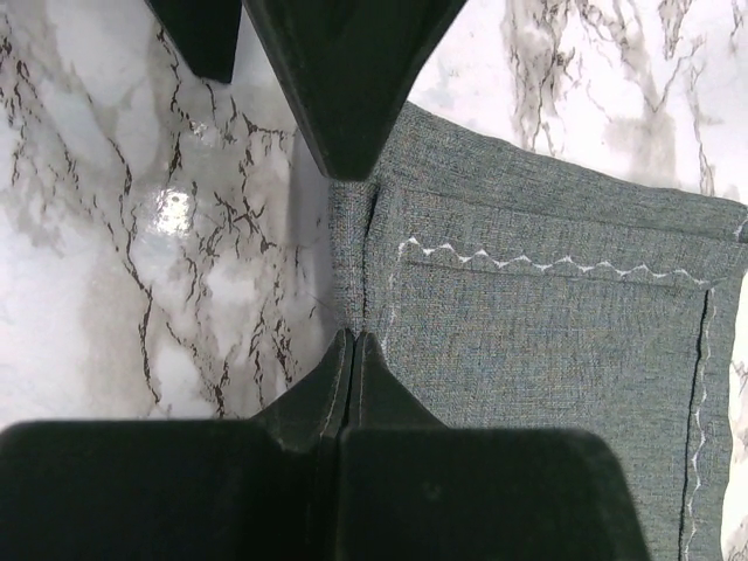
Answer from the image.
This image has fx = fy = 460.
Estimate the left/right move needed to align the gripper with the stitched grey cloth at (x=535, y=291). 7.6 centimeters to the right
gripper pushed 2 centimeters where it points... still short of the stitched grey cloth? yes
